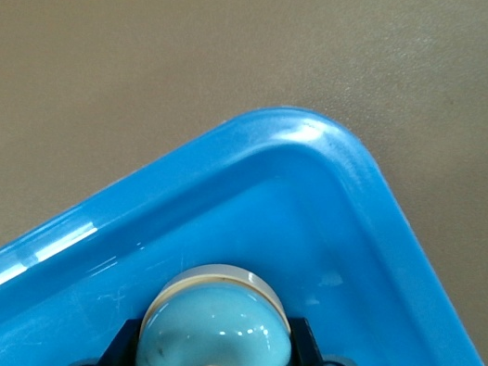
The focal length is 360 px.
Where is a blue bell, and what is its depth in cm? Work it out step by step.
Location: (214, 340)
Edge pixels: (137, 343), (290, 343)
Span in pixels = 290 - 137 = 153 px
Physical span ≈ 5.5 cm
Distance from the camera = focal length * physical span / span in pixels = 360 * 5.5 / 153 = 12.9 cm
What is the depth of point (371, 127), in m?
0.15
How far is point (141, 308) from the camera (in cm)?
15.5
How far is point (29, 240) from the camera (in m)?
0.12
